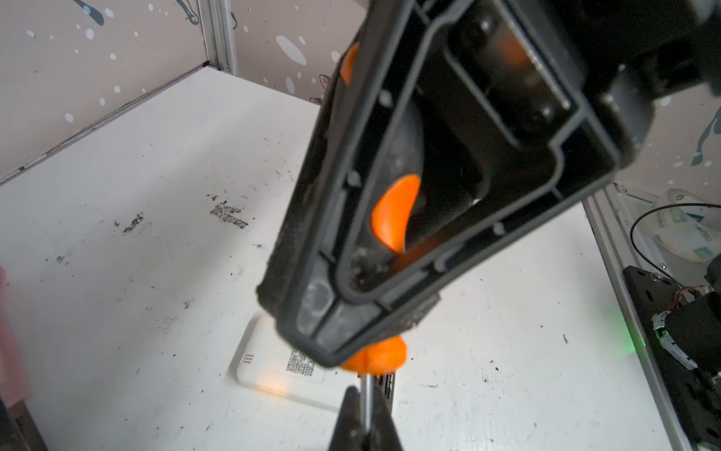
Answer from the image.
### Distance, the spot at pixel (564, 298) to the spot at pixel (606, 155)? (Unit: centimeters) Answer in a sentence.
distance from the spot at pixel (564, 298) to the spot at pixel (606, 155) is roughly 36.6cm

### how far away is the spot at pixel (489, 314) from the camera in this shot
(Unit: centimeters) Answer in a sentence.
The camera is separated from the spot at pixel (489, 314) by 32.3cm.

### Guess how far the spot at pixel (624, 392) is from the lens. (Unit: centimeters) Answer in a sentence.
The camera depth at the spot at pixel (624, 392) is 29.4cm.

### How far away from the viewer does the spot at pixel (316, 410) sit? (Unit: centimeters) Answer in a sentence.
In this image, the depth of the spot at pixel (316, 410) is roughly 23.4cm.

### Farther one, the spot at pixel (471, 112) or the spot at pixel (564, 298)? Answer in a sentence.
Looking at the spot at pixel (471, 112) and the spot at pixel (564, 298), the one further back is the spot at pixel (564, 298).

